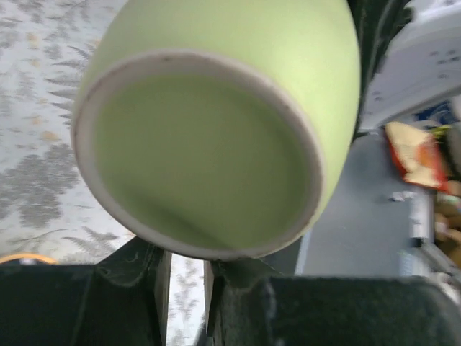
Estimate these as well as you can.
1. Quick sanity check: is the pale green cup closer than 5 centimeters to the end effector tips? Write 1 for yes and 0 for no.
0
